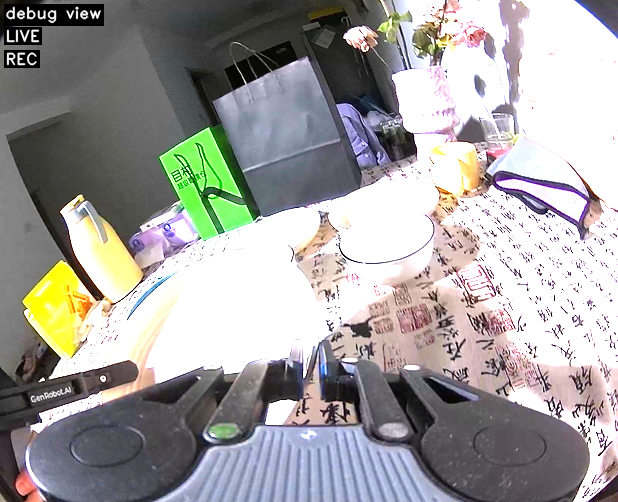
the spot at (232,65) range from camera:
3.65 m
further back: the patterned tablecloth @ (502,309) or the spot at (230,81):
the spot at (230,81)
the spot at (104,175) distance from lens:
2.60 m
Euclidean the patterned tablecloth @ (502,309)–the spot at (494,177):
0.27 m
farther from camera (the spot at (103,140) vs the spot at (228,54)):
the spot at (228,54)
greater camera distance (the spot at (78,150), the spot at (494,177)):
the spot at (78,150)
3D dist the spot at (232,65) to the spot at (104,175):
2.78 m
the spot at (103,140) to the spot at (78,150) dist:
0.42 m
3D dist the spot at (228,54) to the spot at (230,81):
0.51 m
